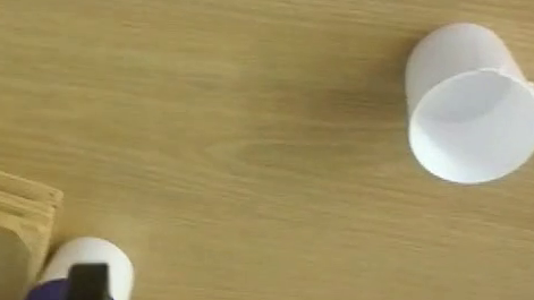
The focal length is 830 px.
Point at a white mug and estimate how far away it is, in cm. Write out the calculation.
Pixel: (485, 114)
Opposite edges: (431, 171), (516, 64)
Apparent span = √((516 − 431)² + (171 − 64)²) = 137 px
True span ≈ 7.7 cm
Depth = focal length × true span ÷ apparent span = 830 × 7.7 ÷ 137 = 46.6 cm
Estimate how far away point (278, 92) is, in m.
0.57
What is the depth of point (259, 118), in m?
0.59
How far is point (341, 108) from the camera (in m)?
0.57
